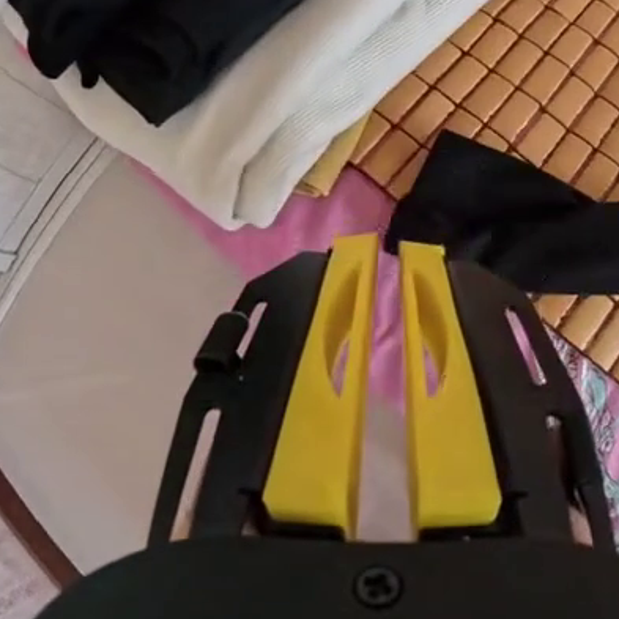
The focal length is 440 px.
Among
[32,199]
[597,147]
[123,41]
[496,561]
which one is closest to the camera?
[496,561]

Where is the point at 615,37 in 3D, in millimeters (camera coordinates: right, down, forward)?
(234, -210, 245)

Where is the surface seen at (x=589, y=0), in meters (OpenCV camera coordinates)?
(0.220, -0.247, 0.250)

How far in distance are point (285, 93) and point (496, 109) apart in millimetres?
169

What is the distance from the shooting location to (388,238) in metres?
0.291

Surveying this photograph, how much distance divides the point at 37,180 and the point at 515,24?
1.041 meters

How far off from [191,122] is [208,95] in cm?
1.5

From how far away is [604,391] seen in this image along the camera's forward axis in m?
0.254

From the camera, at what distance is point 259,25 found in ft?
0.602

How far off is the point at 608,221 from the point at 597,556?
0.864ft

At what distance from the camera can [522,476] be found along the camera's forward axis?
64 millimetres

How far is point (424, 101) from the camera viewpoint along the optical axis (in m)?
0.282

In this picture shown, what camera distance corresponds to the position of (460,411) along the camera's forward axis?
76mm

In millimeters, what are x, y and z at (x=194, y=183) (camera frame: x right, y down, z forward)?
(-58, -60, 212)

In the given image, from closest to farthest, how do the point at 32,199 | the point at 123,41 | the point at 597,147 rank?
the point at 123,41 < the point at 597,147 < the point at 32,199

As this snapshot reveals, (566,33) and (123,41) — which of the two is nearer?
(123,41)

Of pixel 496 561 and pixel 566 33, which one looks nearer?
pixel 496 561

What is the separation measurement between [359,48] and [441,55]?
0.124 meters

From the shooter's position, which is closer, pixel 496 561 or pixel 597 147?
pixel 496 561

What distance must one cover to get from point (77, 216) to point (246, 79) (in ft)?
3.077

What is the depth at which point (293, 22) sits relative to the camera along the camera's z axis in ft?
0.618

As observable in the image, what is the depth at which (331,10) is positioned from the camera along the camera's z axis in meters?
0.183

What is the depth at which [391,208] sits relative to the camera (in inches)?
11.40
